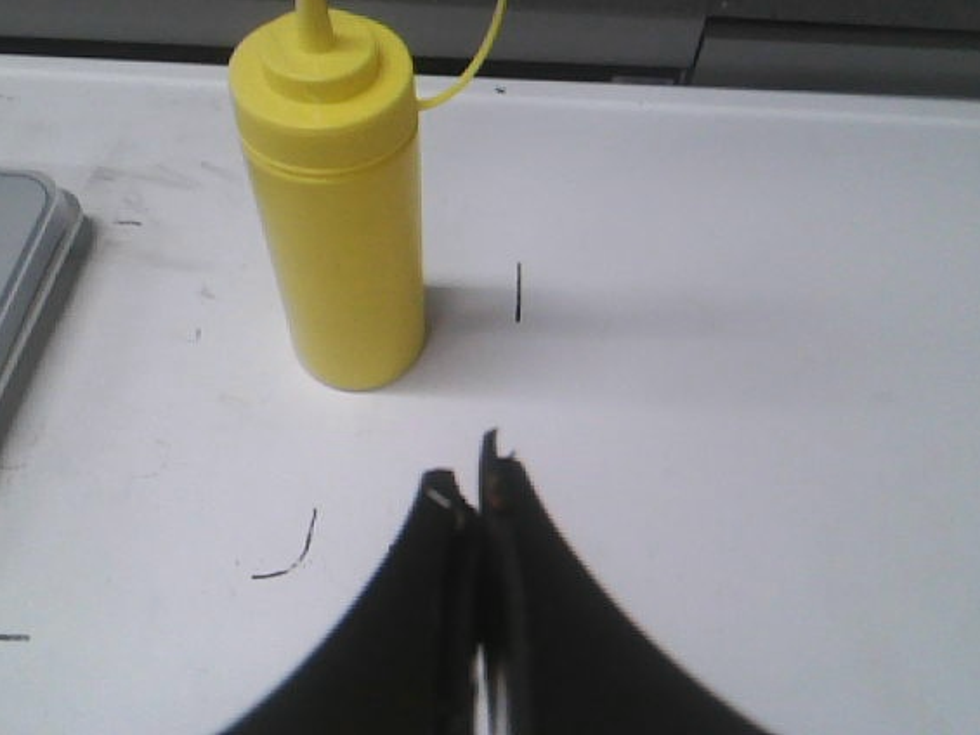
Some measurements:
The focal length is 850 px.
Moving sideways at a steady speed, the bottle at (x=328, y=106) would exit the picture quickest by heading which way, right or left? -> left
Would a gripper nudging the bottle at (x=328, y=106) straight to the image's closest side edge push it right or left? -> left
